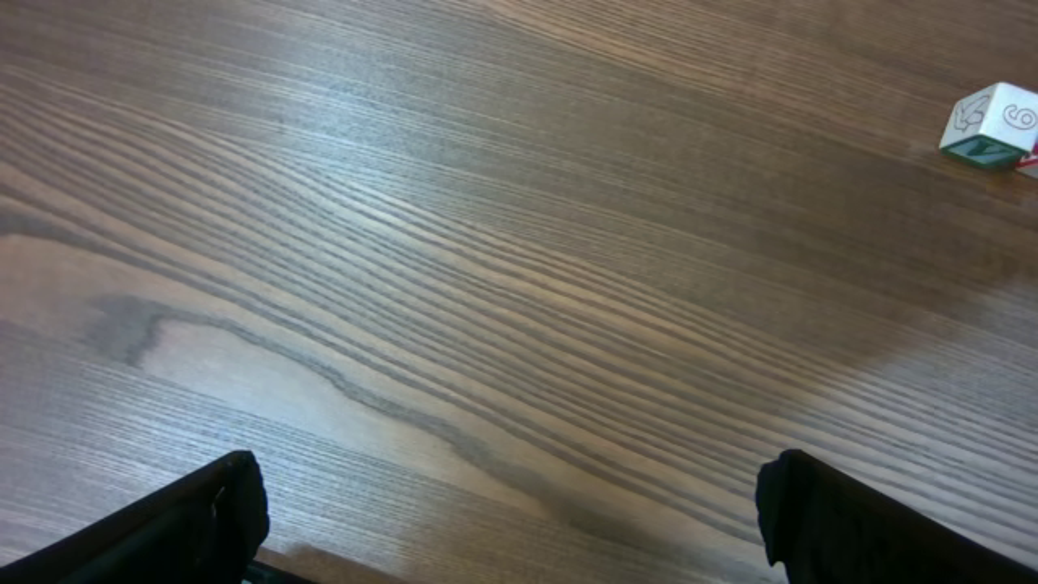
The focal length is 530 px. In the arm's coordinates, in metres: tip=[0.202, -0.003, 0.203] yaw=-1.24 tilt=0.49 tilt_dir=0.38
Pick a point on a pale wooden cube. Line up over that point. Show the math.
Pale wooden cube: pixel (990, 138)
Where the gripper would land: (529, 364)
Offset right in the image: about 0.247 m
Offset up in the image: about 0.125 m
Image right, in the arm's axes = (cos(yaw), sin(yaw)) = (cos(-1.24), sin(-1.24)) = (0.325, -0.946)
Image up, in the arm's axes = (-sin(yaw), cos(yaw)) = (0.946, 0.325)
Move = offset right * image right + offset up * image up = 0.247 * (0.325, -0.946) + 0.125 * (0.946, 0.325) = (0.199, -0.193) m
New position = tip + move = (0.202, -0.003) + (0.199, -0.193) = (0.401, -0.196) m
Distance to move = sqrt(0.199^2 + (-0.193)^2) = 0.277 m
Lined up already (within 0.02 m)? 0.277 >= 0.02, so no
